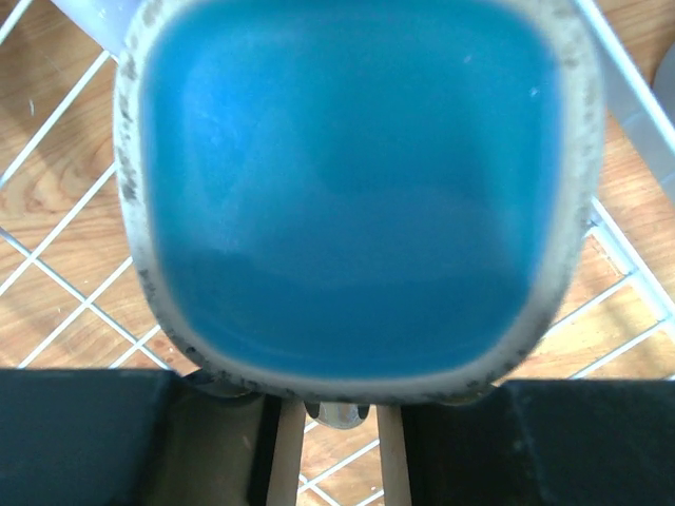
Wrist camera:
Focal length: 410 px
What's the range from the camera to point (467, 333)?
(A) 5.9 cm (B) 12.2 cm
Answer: A
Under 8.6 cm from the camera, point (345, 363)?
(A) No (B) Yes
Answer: B
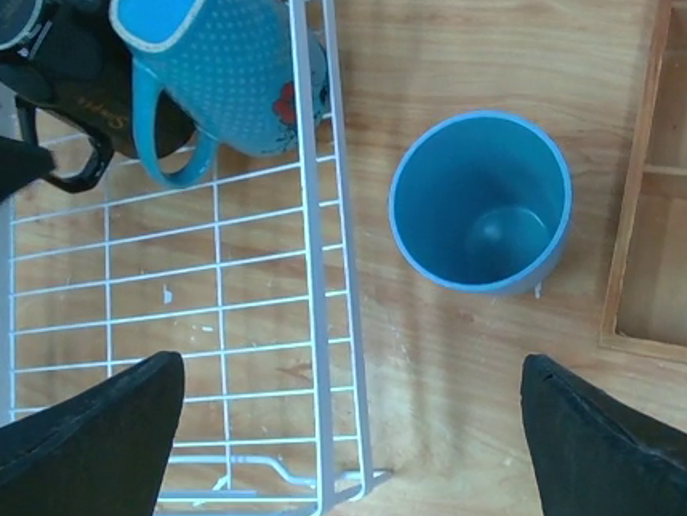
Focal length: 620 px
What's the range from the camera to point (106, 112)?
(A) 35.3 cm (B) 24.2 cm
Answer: A
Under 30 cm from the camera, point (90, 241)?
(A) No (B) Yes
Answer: A
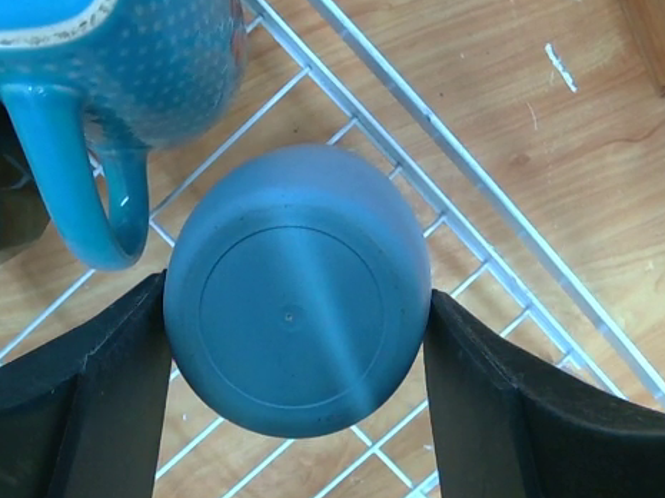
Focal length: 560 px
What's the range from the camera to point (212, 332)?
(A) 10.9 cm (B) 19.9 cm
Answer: A
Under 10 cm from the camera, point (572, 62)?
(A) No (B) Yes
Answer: A
